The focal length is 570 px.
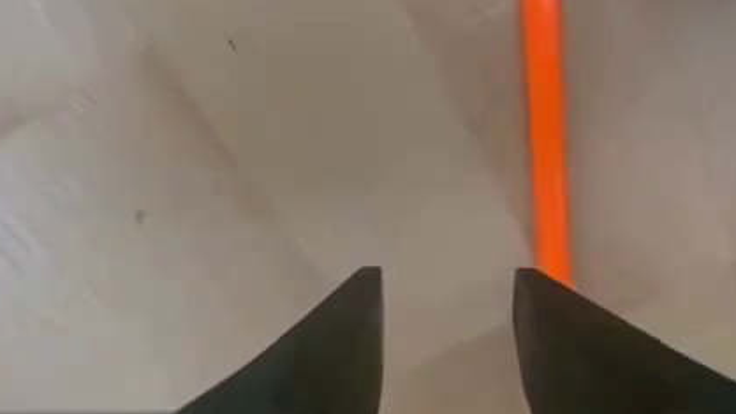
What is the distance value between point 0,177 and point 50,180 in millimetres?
10

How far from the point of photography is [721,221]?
13.6 centimetres

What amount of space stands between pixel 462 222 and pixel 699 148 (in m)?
0.06

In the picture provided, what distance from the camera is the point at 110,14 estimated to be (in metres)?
0.11

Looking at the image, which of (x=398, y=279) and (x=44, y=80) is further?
(x=398, y=279)

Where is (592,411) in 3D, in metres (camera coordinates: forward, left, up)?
(0.070, -0.028, -0.026)

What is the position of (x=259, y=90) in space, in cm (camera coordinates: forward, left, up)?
(12.1, 2.2, 2.4)

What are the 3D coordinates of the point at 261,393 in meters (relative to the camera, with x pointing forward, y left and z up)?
(0.062, 0.011, -0.020)

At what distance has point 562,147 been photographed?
0.407 ft

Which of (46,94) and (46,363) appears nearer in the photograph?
(46,94)

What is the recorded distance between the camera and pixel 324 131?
12.5 cm

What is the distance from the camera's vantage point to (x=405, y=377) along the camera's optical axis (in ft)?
0.51

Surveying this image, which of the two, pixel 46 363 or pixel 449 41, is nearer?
pixel 449 41

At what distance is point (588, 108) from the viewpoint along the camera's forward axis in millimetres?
124

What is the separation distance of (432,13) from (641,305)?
0.09 metres

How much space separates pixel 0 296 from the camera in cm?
14.1

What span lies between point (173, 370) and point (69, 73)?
0.255 ft

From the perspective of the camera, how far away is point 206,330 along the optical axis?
147mm

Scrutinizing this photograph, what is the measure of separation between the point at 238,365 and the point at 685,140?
124mm

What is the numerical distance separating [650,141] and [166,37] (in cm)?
10.8

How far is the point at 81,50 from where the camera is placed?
11.7 centimetres
